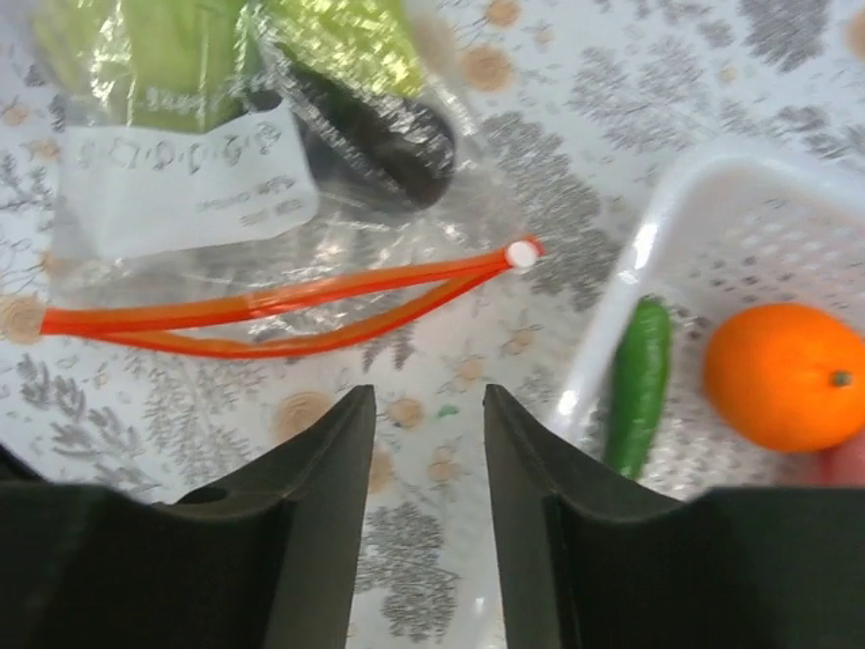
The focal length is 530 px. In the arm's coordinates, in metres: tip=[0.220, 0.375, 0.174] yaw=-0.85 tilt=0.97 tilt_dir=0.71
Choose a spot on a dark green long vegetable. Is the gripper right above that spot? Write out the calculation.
Dark green long vegetable: at (641, 365)
Where the gripper would land: (426, 391)
Gap right in the image ≈ 0.112 m
Gap up in the image ≈ 0.014 m
Image right, in the arm's axes = (cos(yaw), sin(yaw)) = (cos(-0.85), sin(-0.85)) = (0.660, -0.751)
Image up, in the arm's axes = (-sin(yaw), cos(yaw)) = (0.751, 0.660)
Move = gap right * image right + gap up * image up = 0.112 * (0.660, -0.751) + 0.014 * (0.751, 0.660) = (0.084, -0.075) m
Goal = tip + move = (0.220, 0.375) + (0.084, -0.075) = (0.304, 0.300) m
Length of the move = sqrt(0.084^2 + (-0.075)^2) = 0.113 m
Lined up (within 0.02 m)? 0.113 >= 0.02, so no
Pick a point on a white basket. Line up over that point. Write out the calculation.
White basket: at (749, 223)
Where the gripper would land: (426, 391)
Gap right in the image ≈ 0.149 m
Gap up in the image ≈ 0.078 m
Image right, in the arm's axes = (cos(yaw), sin(yaw)) = (cos(-0.85), sin(-0.85)) = (0.660, -0.751)
Image up, in the arm's axes = (-sin(yaw), cos(yaw)) = (0.751, 0.660)
Move = gap right * image right + gap up * image up = 0.149 * (0.660, -0.751) + 0.078 * (0.751, 0.660) = (0.157, -0.060) m
Goal = tip + move = (0.220, 0.375) + (0.157, -0.060) = (0.377, 0.315) m
Length of the move = sqrt(0.157^2 + (-0.060)^2) = 0.168 m
Lined up to begin with (within 0.02 m)? 0.168 >= 0.02, so no
